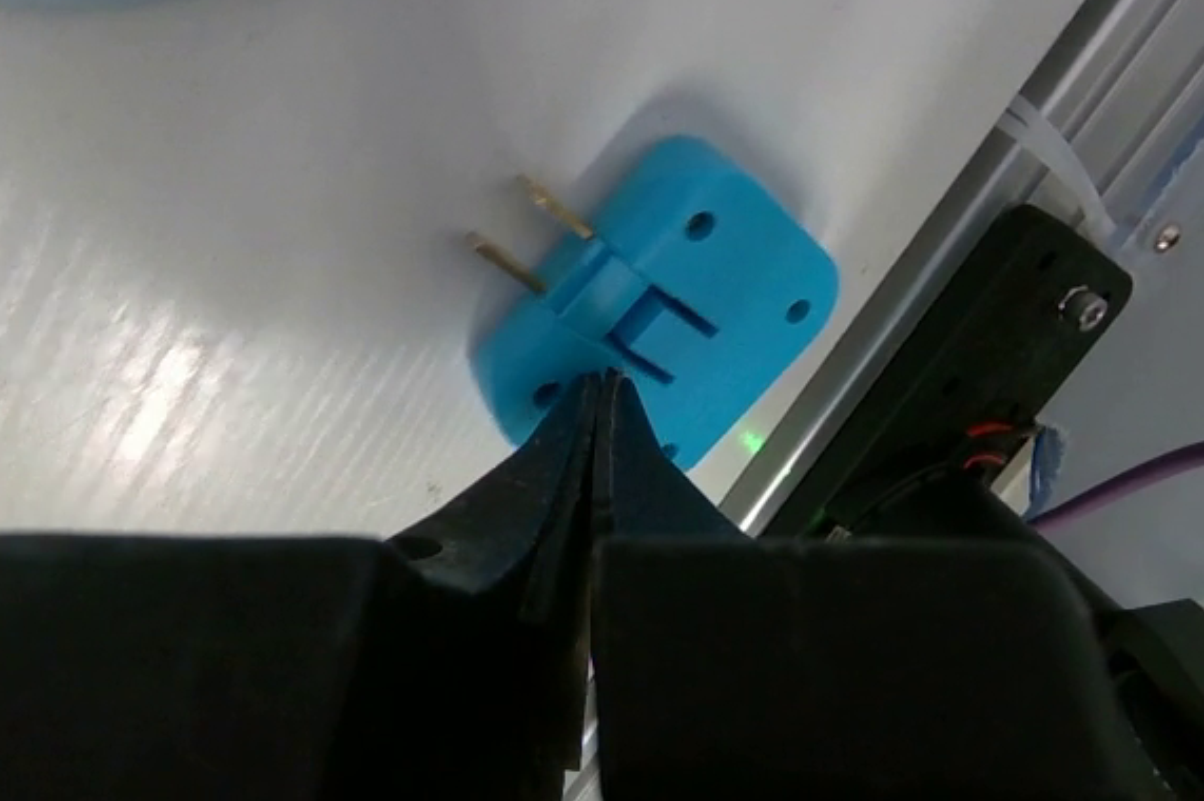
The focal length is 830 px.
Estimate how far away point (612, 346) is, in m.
0.150
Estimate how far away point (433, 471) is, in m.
0.165
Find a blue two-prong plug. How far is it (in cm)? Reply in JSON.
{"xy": [677, 279], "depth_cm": 14.5}
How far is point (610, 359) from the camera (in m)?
0.150
